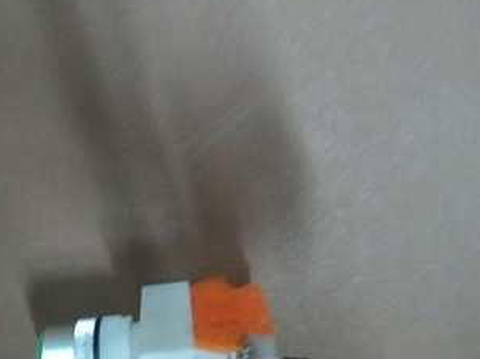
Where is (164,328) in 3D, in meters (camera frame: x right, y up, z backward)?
(-0.020, -0.038, -0.156)

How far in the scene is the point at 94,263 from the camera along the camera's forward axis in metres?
0.176

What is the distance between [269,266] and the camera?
7.20 inches

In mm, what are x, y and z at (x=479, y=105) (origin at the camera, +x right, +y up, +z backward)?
(63, 20, -175)

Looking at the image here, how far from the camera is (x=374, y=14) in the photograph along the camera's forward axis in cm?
16.4

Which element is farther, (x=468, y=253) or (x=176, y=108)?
(x=468, y=253)

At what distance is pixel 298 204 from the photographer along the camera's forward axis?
178 mm

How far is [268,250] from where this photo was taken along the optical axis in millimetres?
181

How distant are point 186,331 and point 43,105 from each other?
71 millimetres

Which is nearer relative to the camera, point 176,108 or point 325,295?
point 176,108

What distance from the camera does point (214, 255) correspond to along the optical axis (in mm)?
180

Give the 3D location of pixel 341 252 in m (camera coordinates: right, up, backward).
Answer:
(0.028, -0.021, -0.184)

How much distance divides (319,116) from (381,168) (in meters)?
0.023

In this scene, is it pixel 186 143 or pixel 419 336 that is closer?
pixel 186 143

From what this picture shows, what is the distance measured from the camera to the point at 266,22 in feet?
0.530

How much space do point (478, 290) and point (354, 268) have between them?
0.037 meters

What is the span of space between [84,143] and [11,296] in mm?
53

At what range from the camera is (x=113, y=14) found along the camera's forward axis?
0.512 ft

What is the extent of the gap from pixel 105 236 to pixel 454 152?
0.325 feet

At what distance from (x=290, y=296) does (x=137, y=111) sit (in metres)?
0.071

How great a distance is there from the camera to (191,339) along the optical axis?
0.152 meters
